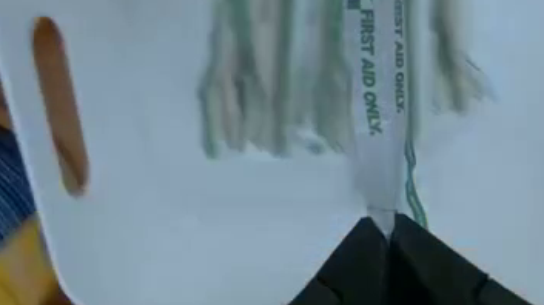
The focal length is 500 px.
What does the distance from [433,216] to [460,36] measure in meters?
0.084

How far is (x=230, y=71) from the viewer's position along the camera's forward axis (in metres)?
0.205

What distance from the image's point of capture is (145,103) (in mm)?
214

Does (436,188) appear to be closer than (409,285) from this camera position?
No

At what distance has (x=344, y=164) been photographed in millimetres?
218

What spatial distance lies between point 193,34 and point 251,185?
7.0 centimetres

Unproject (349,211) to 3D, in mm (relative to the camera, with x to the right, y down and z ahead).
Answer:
(36, 27, 229)

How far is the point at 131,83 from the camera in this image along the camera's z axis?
21.1 cm

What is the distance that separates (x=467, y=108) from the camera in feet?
0.678

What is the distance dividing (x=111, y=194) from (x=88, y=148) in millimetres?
23

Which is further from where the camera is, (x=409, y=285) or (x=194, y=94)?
(x=194, y=94)

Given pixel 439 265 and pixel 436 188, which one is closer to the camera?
pixel 439 265

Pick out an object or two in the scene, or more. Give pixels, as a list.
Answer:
- green-white strip (379,70)

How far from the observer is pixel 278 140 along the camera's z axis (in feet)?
0.706

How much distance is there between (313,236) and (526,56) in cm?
12.4

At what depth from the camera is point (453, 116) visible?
0.682ft

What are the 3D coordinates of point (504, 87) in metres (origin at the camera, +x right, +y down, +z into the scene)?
(0.099, -0.028, 0.202)

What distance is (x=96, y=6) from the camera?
19.9cm
